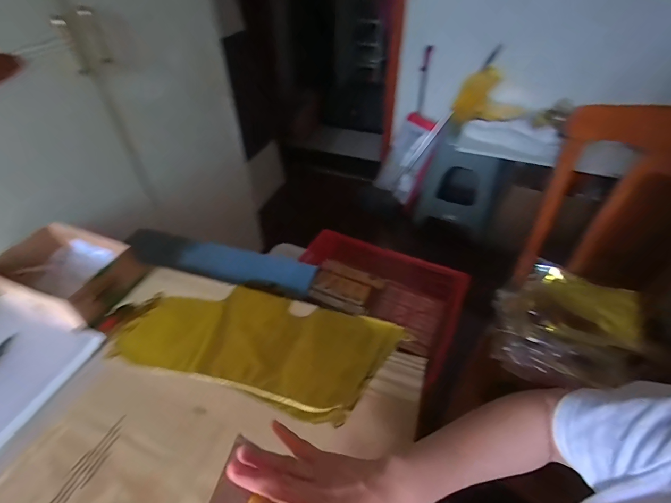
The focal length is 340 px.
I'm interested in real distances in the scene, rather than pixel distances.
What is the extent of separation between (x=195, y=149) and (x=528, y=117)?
63.97 inches

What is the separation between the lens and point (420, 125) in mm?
1899

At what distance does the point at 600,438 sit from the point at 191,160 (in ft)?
5.534

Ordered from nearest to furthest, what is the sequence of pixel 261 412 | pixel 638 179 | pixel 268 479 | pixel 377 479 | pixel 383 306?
pixel 268 479 → pixel 377 479 → pixel 261 412 → pixel 638 179 → pixel 383 306

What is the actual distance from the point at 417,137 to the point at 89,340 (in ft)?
5.713

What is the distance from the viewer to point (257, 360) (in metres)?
0.472

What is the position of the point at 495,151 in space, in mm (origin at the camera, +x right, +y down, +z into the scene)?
(743, -466, 1565)

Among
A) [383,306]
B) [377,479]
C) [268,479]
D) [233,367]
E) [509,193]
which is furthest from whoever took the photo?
[509,193]

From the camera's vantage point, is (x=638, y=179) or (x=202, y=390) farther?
(x=638, y=179)

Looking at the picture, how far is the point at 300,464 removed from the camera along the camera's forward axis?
0.290 m

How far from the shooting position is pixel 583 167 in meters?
1.453

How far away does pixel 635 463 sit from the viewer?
252mm

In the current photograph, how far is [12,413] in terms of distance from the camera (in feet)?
1.462

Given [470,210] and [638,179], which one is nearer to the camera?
[638,179]

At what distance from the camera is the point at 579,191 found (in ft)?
5.191

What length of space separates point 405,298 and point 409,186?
1.125m

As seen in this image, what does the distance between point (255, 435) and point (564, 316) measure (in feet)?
2.408

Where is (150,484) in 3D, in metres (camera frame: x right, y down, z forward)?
(-0.203, 0.255, 0.369)

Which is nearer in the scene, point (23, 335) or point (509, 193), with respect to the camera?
point (23, 335)

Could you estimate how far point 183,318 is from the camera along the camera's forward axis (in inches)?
20.21

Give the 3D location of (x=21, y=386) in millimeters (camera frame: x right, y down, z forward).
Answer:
(-437, 188, 469)

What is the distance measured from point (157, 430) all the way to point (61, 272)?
345mm

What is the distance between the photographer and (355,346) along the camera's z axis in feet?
1.620
